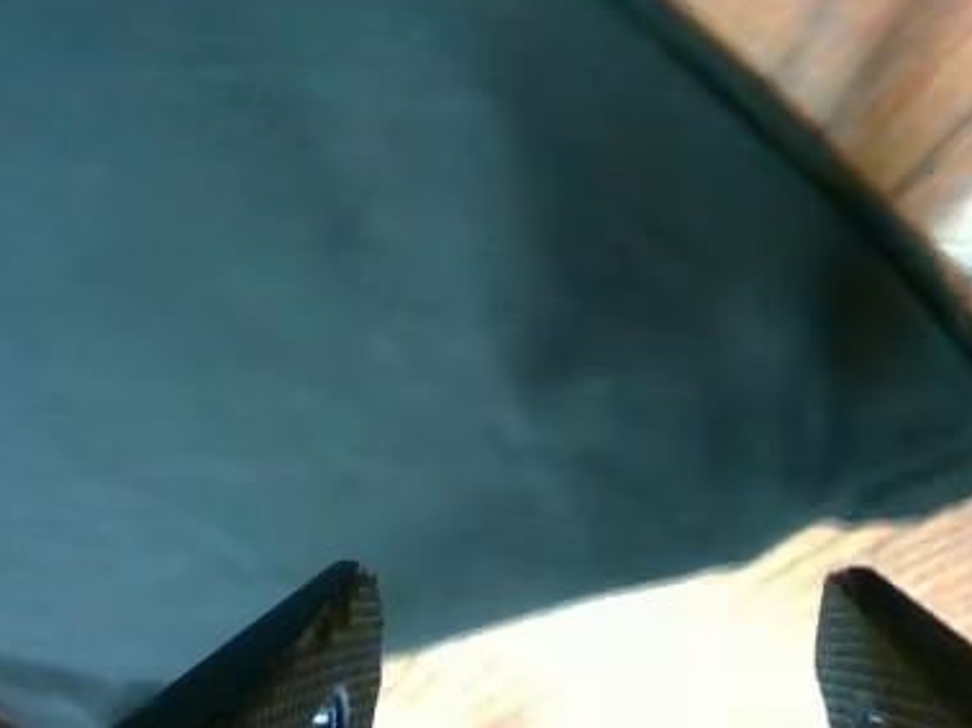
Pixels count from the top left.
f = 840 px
Is the black fabric at 311,265 beyond where the jaws end up after a 20mm advance along their pointing direction? Answer yes or no.
Yes

Where do I need to move, side to side and up and down, to be pointing at the black fabric at 311,265?
41mm left / 27mm up

